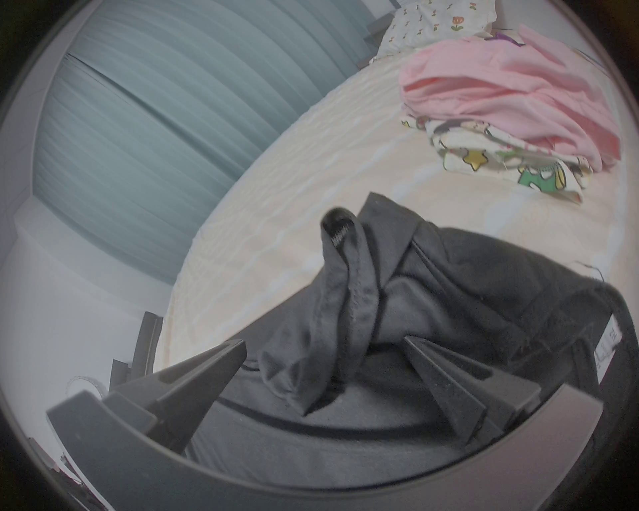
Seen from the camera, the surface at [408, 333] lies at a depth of 0.09 m.
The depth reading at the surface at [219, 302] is 0.28 m.
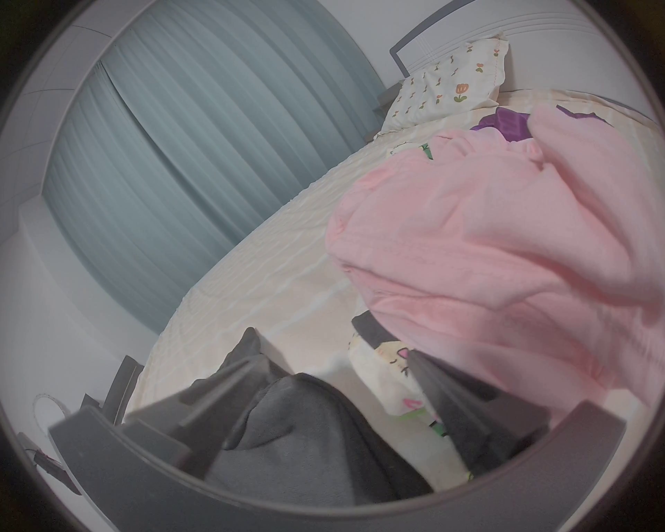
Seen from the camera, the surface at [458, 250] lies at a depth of 0.06 m.
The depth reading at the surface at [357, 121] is 1.11 m.
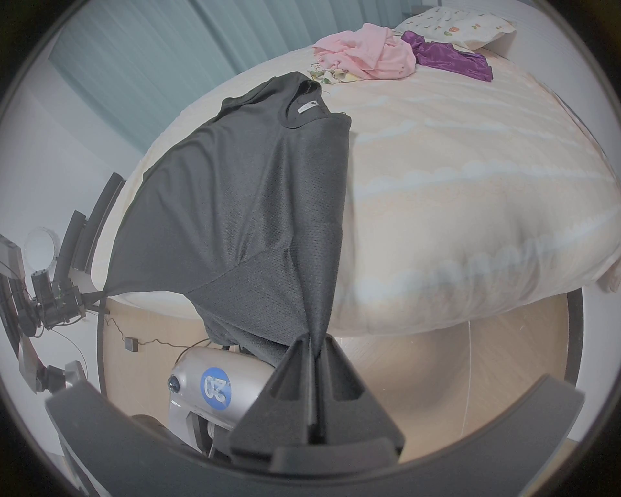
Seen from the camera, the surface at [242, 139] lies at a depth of 0.20 m.
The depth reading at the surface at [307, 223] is 0.11 m.
